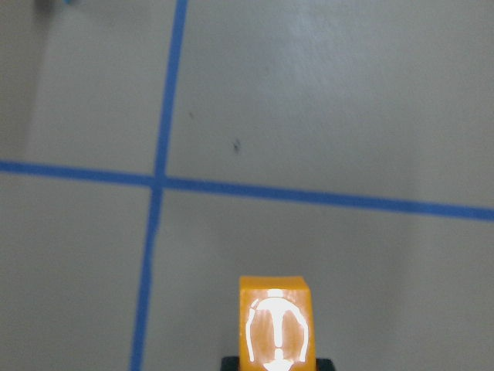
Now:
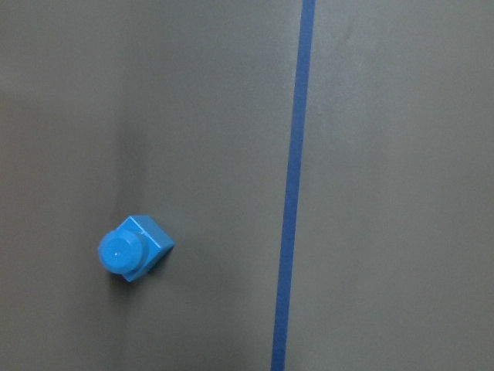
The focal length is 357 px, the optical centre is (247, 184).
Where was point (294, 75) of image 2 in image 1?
out of view
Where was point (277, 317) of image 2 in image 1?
[174, 38]
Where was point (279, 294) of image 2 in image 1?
[177, 20]
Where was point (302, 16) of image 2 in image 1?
out of view
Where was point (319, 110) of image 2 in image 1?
out of view
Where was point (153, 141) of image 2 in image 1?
out of view
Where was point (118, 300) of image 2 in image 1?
[42, 25]
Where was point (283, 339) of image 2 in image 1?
[178, 55]
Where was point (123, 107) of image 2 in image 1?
out of view
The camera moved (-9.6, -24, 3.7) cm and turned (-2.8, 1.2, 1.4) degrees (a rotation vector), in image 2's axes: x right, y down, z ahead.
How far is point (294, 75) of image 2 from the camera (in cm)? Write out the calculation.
Same point in image 1: out of view, so can't triangulate
Depth by eye ≈ 28.2 cm
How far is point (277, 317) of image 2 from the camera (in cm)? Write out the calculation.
Same point in image 1: (174, 38)
Lens distortion: small
Corrected for the turn = (174, 38) rotated by (2.8, -1.2, -1.4) degrees = (161, 18)
Shift in y = 18 - 317 = -299 px
Pixels from centre = 18 - 184 = -166 px
Depth = (focal length × move down - pixels from centre × move ahead) / shift = (357 × (-24) - (-166) × 3.7) / (-299) = (-8568 - (-614.2)) / (-299) = -7953.8 / (-299) = 26.6 cm
